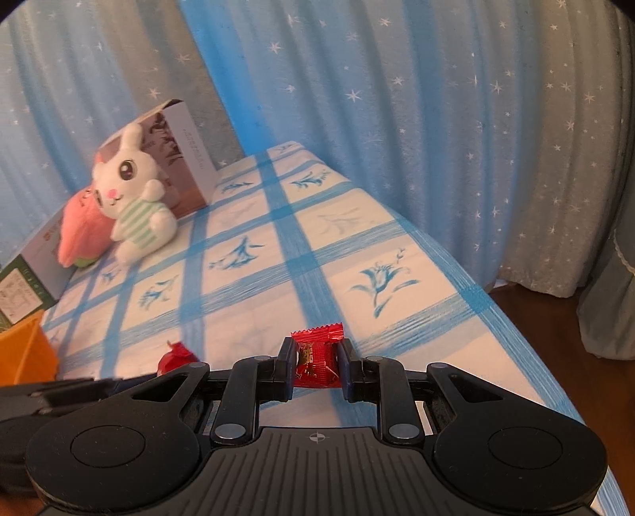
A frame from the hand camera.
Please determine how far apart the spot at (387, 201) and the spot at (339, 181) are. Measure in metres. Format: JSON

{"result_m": 0.349}

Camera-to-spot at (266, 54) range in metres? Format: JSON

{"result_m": 0.487}

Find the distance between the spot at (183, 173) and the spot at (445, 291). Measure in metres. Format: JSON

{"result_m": 0.403}

